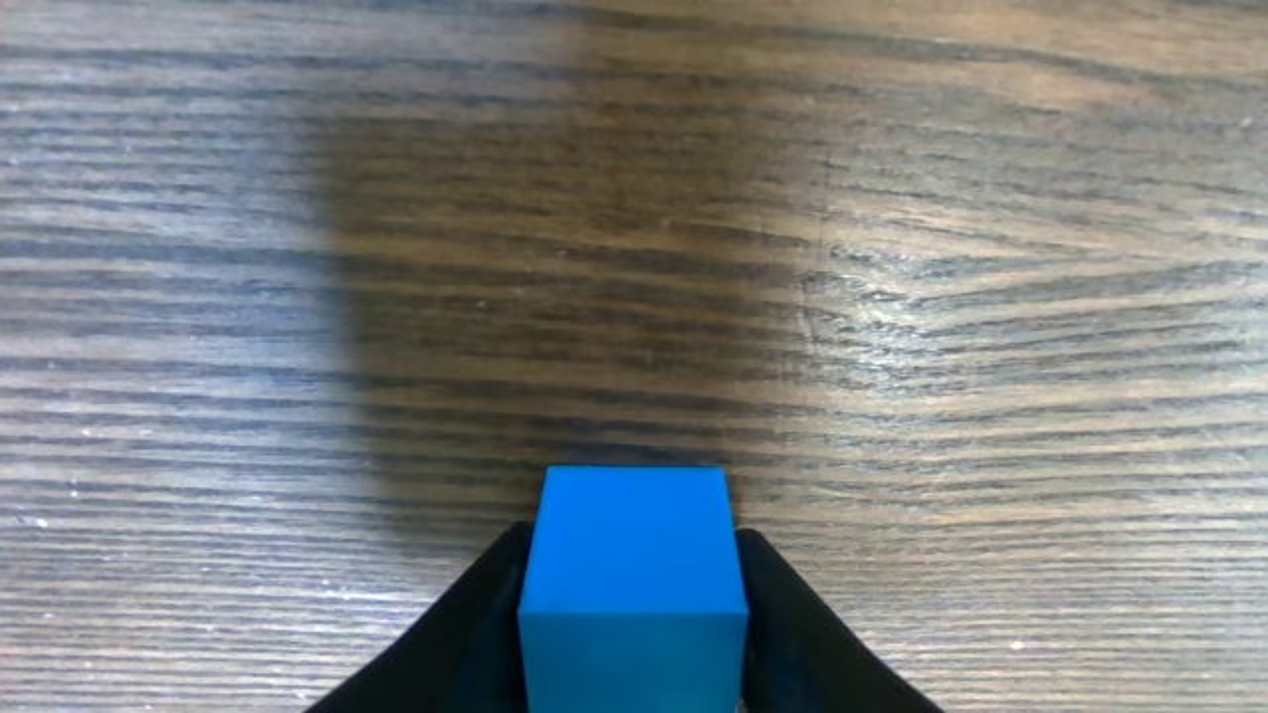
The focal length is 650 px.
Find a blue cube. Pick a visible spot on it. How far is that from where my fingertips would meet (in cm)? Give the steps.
Where the fingertips would meet: pixel (633, 562), depth ≈ 9.9 cm
Blue cube: pixel (631, 601), depth ≈ 7.2 cm
Ahead = object depth - fingertip depth = 7.2 - 9.9 = -2.7 cm
Right of the fingertips ≈ 0.0 cm
Down from the fingertips ≈ -0.4 cm
Straight-line distance = sqrt(ahead^2 + right^2 + down^2) = sqrt((-2.7)^2 + 0.0^2 + (-0.4)^2) = 2.7 cm
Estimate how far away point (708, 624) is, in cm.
7.2
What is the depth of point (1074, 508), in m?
0.10
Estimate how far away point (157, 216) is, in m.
0.08
